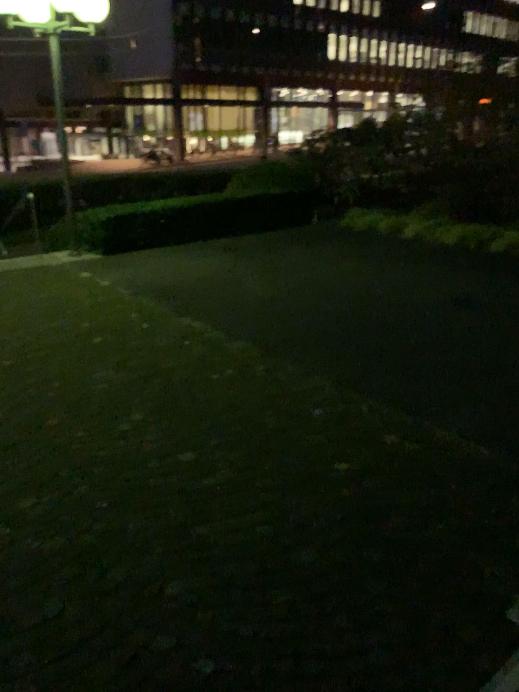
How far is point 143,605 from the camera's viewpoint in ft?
8.08

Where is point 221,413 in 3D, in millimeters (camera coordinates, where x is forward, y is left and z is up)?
(4086, 259, -530)

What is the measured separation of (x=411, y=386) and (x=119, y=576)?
273 centimetres

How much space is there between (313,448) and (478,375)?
1804 mm

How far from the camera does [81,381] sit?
15.0ft

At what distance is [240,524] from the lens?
2945 millimetres

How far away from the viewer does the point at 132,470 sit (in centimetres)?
341

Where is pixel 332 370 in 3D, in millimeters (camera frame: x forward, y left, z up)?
(4840, -618, -266)

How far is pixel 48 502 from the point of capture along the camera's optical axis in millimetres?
3123

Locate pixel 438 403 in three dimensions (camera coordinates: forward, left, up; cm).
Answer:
(426, -132, -47)

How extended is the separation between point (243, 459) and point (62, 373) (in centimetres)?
200

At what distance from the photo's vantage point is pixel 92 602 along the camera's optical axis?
249cm

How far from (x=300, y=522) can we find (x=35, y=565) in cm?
128

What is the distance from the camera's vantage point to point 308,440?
3742mm

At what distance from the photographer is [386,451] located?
143 inches

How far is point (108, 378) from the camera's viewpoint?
15.2 feet
